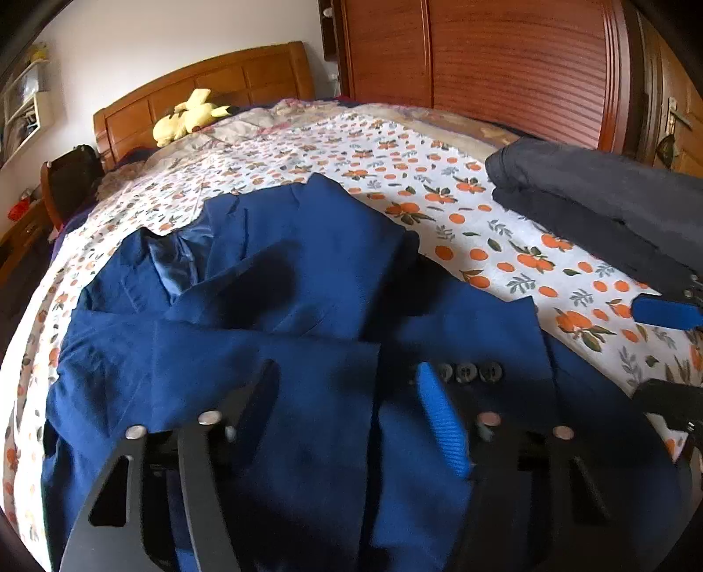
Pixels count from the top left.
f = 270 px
What's the camera depth reading for pixel [406, 449] in millimeters? -> 120 mm.
What's the depth of pixel [230, 265] in this frame in millimeters? -> 284 mm.
What's the camera's distance to pixel [429, 455] in millimeters? -> 113 mm.
nearer the camera? pixel [326, 271] or pixel [480, 414] -> Pixel [480, 414].
